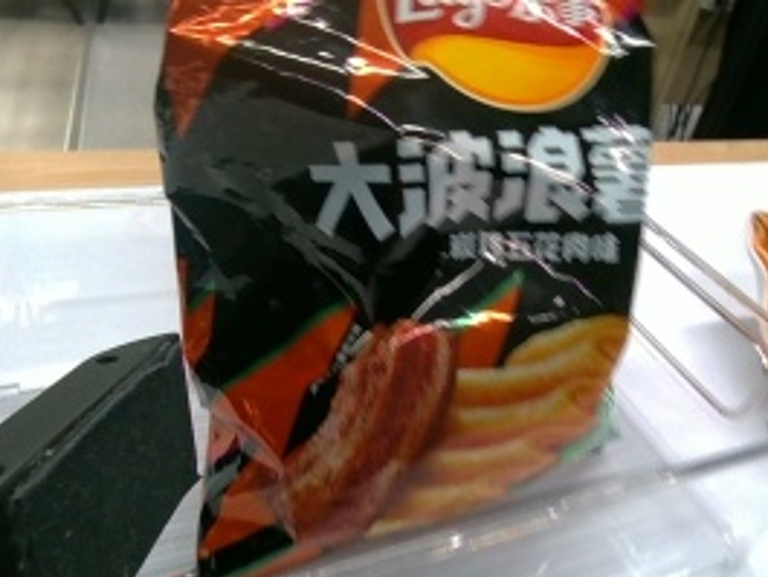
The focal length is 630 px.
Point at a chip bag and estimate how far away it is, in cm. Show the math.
Pixel: (404, 276)
Opposite edges: (184, 302), (630, 302)
Apparent size = 630 - 184 = 446 px
True size ~ 11.3 cm
Depth = focal length * true size / apparent size = 630 * 11.3 / 446 = 16.0 cm
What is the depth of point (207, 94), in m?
0.14
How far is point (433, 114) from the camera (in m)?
0.14
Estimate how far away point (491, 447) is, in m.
0.17
